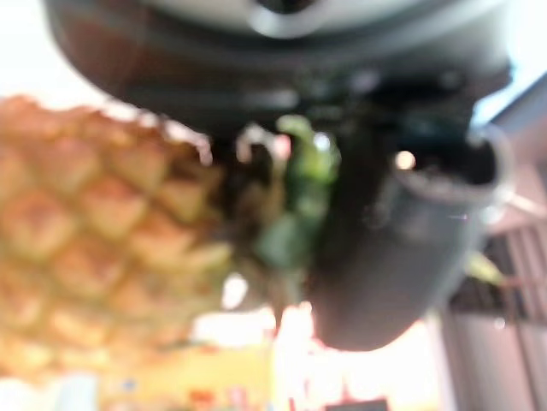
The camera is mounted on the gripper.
Q: What's the distance between the point at (60, 130) and the point at (60, 346) (centimeters)? A rough figure will do. Write numbers in words.
A: Six centimetres
Q: is the point at (284, 221) further away than 3 centimetres from cam
A: Yes
Q: What's the distance to the point at (60, 130) from the camera position (centimeters)? A rough figure will do. Write numbers in words.
A: Seven centimetres
Q: What is the distance between the camera and the point at (255, 167) (centimeters)? A rough figure will do. Write numbers in words.
A: Nine centimetres
Q: Find the depth of the point at (82, 216). I need it in centimeters. A rough figure will do. Write numbers in words.
A: Seven centimetres
